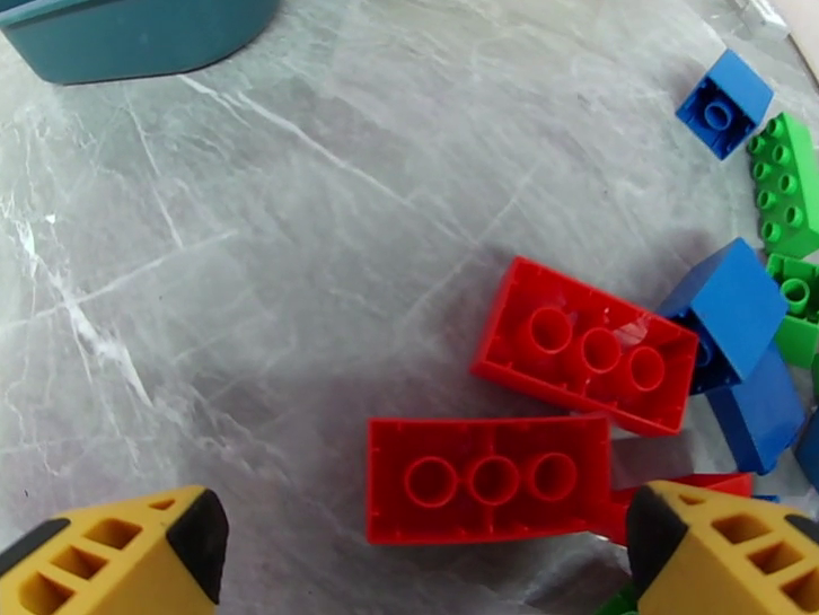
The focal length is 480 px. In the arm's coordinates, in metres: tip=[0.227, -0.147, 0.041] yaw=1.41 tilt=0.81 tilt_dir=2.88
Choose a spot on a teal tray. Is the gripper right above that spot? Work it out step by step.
Teal tray: at (93, 5)
Where the gripper would land: (431, 505)
Offset right in the image ≈ -0.121 m
Offset up in the image ≈ 0.140 m
Image right, in the arm's axes = (cos(yaw), sin(yaw)) = (cos(1.41), sin(1.41)) = (0.160, 0.987)
Image up, in the arm's axes = (-sin(yaw), cos(yaw)) = (-0.987, 0.160)
Move = offset right * image right + offset up * image up = -0.121 * (0.160, 0.987) + 0.140 * (-0.987, 0.160) = (-0.158, -0.097) m
Target = tip + move = (0.227, -0.147) + (-0.158, -0.097) = (0.069, -0.244) m
Length of the move = sqrt((-0.158)^2 + (-0.097)^2) = 0.185 m
Lined up (within 0.02 m)? 0.185 >= 0.02, so no
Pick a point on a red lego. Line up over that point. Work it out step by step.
Red lego: at (565, 343)
Where the gripper would land: (431, 505)
Offset right in the image ≈ 0.036 m
Offset up in the image ≈ 0.040 m
Image right, in the arm's axes = (cos(yaw), sin(yaw)) = (cos(1.41), sin(1.41)) = (0.160, 0.987)
Image up, in the arm's axes = (-sin(yaw), cos(yaw)) = (-0.987, 0.160)
Move = offset right * image right + offset up * image up = 0.036 * (0.160, 0.987) + 0.040 * (-0.987, 0.160) = (-0.034, 0.042) m
Target = tip + move = (0.227, -0.147) + (-0.034, 0.042) = (0.193, -0.105) m
Length of the move = sqrt((-0.034)^2 + 0.042^2) = 0.054 m
Lined up before moving (within 0.02 m)? 0.054 >= 0.02, so no
